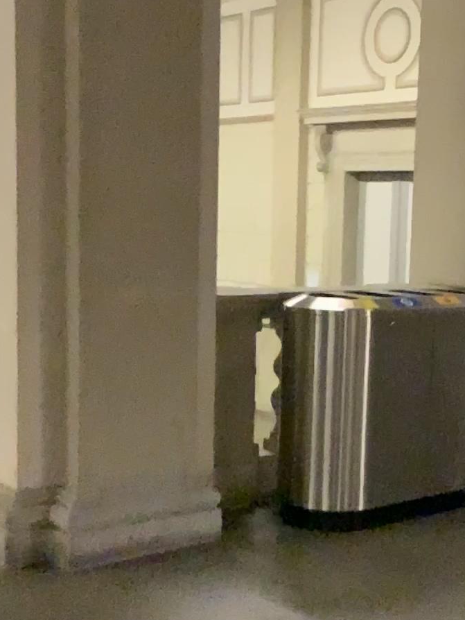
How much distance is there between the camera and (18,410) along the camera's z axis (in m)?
4.32

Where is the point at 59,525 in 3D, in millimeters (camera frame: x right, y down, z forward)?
(-661, 828, 4309)

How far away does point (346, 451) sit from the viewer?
471cm

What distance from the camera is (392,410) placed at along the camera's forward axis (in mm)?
4912

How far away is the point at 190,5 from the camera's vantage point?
4.45 m

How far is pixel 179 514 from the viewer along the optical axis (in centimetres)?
457

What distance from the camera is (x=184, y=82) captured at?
4.46 metres

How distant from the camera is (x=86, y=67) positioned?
166 inches

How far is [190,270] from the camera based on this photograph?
4.57m

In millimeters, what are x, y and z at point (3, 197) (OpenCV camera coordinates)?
(-865, -425, 4285)

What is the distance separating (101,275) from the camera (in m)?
4.31
